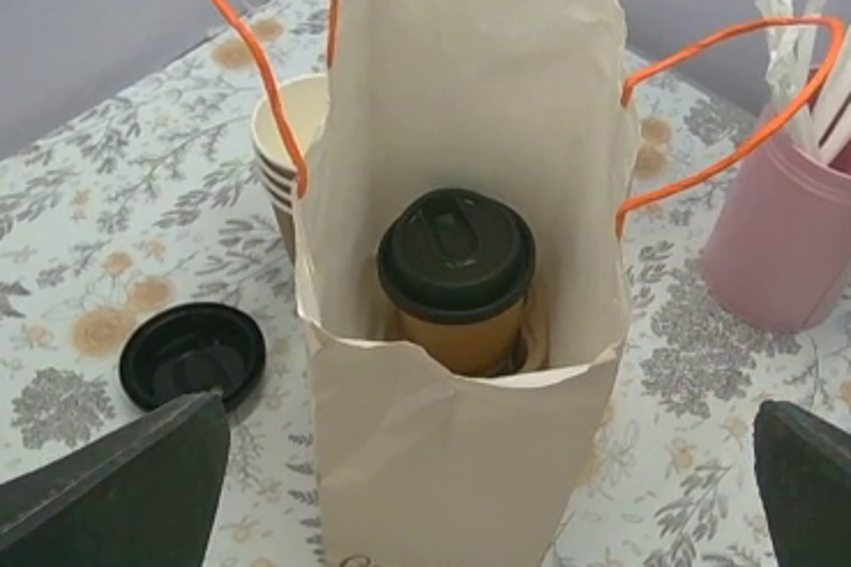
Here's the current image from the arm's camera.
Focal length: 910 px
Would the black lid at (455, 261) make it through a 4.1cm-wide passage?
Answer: Nope
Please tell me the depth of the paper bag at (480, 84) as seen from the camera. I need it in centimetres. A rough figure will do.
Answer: 46cm
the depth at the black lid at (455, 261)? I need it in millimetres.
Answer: 488mm
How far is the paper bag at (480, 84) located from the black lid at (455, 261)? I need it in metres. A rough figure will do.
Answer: 0.09m
